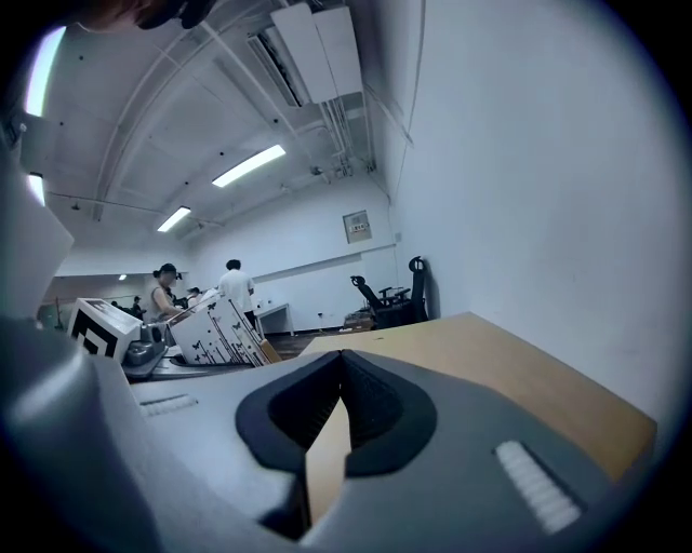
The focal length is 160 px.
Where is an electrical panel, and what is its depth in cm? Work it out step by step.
Pixel: (357, 226)
Endpoints: (354, 213), (360, 241)
Span in the image = √((360 - 354)² + (241 - 213)²) = 29 px
Actual span ≈ 50.5 cm
Distance = focal length · actual span / span in the image = 160 · 50.5 / 29 = 278.6 cm
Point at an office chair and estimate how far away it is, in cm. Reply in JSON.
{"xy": [420, 294], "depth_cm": 145.6}
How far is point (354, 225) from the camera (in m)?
2.812
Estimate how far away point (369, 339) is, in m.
0.830
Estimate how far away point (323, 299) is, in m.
3.065
